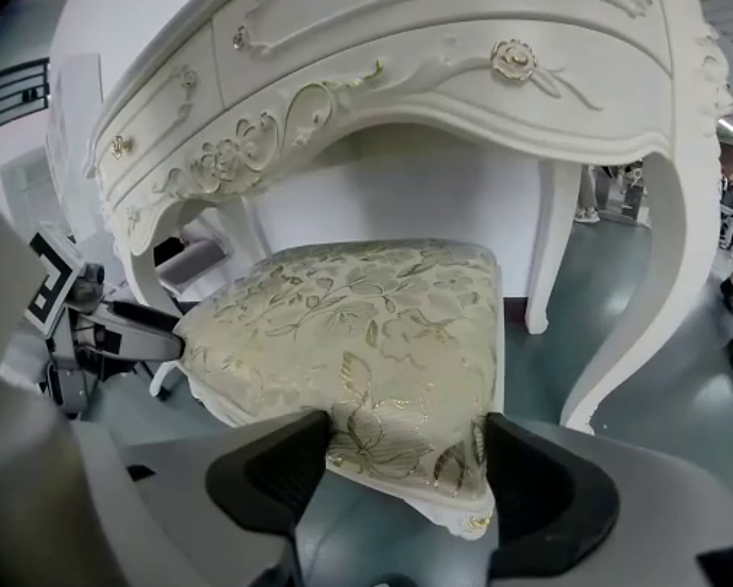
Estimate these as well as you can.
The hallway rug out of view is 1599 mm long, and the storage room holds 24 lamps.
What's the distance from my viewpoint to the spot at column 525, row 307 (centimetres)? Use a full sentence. From the lens, the spot at column 525, row 307 is about 58.0 cm away.
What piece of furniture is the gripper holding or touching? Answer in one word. Stool
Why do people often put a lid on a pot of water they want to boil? To keep the heat in
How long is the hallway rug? The hallway rug is 1599 mm long.
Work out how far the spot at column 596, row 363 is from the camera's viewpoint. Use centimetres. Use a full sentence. The spot at column 596, row 363 sits 20.3 cm from the camera.
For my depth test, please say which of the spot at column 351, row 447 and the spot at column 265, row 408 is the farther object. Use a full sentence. Given the spot at column 351, row 447 and the spot at column 265, row 408, the farther one from the lens is the spot at column 265, row 408.
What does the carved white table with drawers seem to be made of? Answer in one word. Wood
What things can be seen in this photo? There is a carved white table with drawers, a flowered padded stool, black gripper jaws, a black-and-white marker and a grey-green floor.
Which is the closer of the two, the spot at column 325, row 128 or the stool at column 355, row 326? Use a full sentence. Of the spot at column 325, row 128 and the stool at column 355, row 326, the one in front from the camera's view is the stool at column 355, row 326.
